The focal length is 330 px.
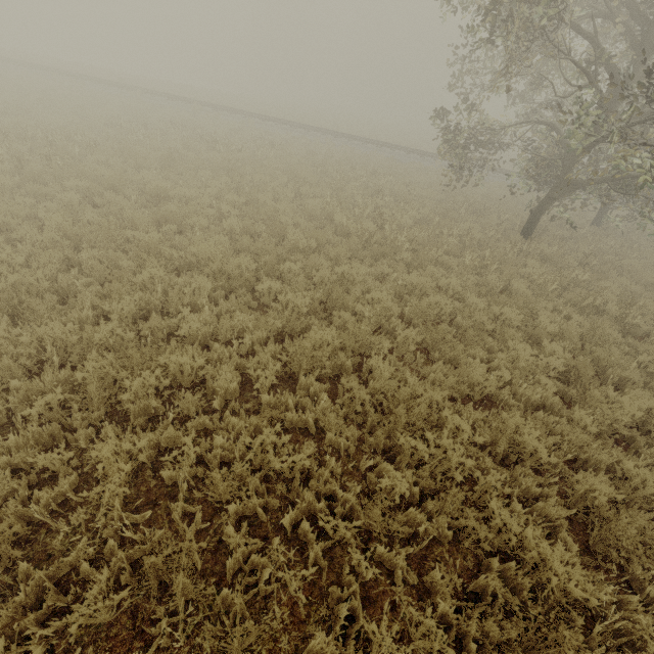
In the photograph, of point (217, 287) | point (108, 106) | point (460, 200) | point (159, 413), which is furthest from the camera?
point (108, 106)

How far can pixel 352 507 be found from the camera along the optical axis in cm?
380

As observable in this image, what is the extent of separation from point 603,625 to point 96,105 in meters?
27.4

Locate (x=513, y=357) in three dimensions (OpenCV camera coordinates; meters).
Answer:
(3.64, 0.59, 6.39)

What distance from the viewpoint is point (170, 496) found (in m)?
3.70

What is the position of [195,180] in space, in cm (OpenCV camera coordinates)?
(-472, -527, 1176)

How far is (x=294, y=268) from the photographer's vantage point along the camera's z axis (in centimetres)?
749

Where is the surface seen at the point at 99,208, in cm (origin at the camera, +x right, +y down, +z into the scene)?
(-613, -318, 881)

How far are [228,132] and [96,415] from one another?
1996 centimetres

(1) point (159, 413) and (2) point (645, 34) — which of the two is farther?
(2) point (645, 34)

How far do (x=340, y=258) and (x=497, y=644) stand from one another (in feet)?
24.1

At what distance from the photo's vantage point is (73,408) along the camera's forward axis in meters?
4.34

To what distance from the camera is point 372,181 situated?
52.0 feet

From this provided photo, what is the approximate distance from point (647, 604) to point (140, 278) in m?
8.38

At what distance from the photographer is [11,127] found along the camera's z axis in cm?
1288

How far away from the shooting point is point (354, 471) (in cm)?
432

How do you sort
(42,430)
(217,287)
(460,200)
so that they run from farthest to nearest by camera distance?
(460,200)
(217,287)
(42,430)

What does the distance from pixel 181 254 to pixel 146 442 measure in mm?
4834

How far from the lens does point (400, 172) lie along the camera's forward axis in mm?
19531

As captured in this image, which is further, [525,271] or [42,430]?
[525,271]

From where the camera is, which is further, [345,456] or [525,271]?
[525,271]
